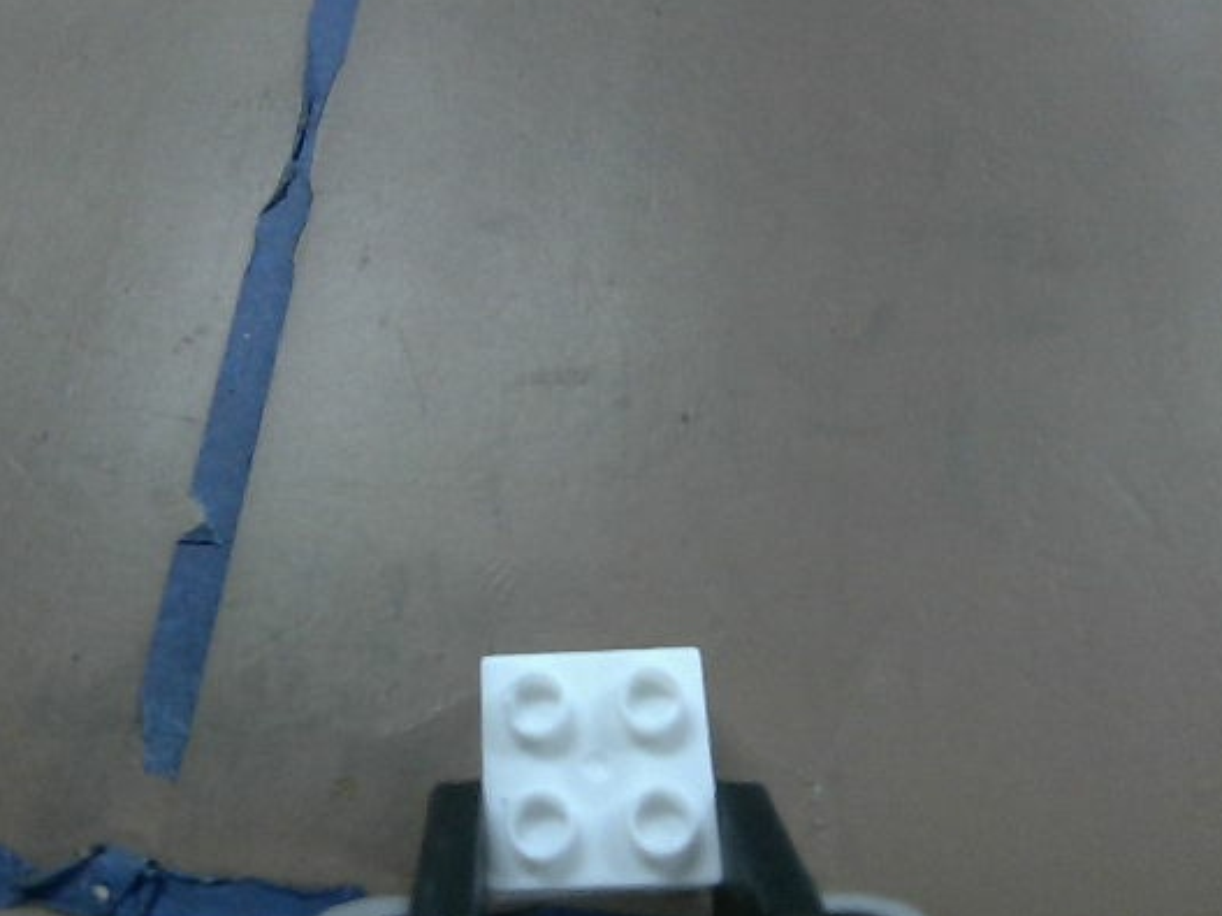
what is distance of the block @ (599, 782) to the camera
14.4 centimetres
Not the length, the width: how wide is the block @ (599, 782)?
3.1 centimetres
